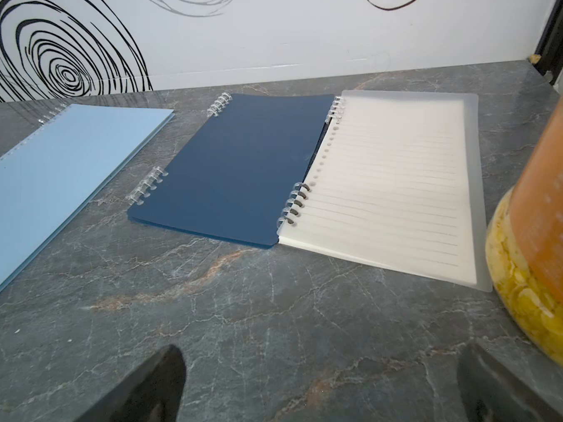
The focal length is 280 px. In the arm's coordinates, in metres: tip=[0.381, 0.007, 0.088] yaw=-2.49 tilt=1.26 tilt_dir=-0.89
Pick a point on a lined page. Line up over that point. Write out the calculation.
Lined page: at (386, 210)
Spot straight below the gripper: (333, 411)
Error right in the picture ~ 0.046 m
Error up in the picture ~ 0.125 m
Picture right, in the arm's axes = (cos(yaw), sin(yaw)) = (cos(-2.49), sin(-2.49)) = (-0.795, -0.606)
Picture up, in the arm's axes = (-sin(yaw), cos(yaw)) = (0.606, -0.795)
Move = error right * picture right + error up * picture up = 0.046 * (-0.795, -0.606) + 0.125 * (0.606, -0.795) = (0.039, -0.127) m
Target = tip + move = (0.381, 0.007) + (0.039, -0.127) = (0.420, -0.120) m
Length of the move = sqrt(0.039**2 + (-0.127)**2) = 0.133 m
Lined up to begin with (within 0.02 m)? 0.133 >= 0.02, so no
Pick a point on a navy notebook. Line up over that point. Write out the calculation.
Navy notebook: at (220, 193)
Spot straight below the gripper: (333, 411)
Error right in the picture ~ -0.105 m
Error up in the picture ~ 0.159 m
Picture right, in the arm's axes = (cos(yaw), sin(yaw)) = (cos(-2.49), sin(-2.49)) = (-0.795, -0.606)
Picture up, in the arm's axes = (-sin(yaw), cos(yaw)) = (0.606, -0.795)
Move = error right * picture right + error up * picture up = -0.105 * (-0.795, -0.606) + 0.159 * (0.606, -0.795) = (0.180, -0.063) m
Target = tip + move = (0.381, 0.007) + (0.180, -0.063) = (0.561, -0.056) m
Length of the move = sqrt(0.180**2 + (-0.063)**2) = 0.191 m
Lined up to begin with (within 0.02 m)? 0.191 >= 0.02, so no
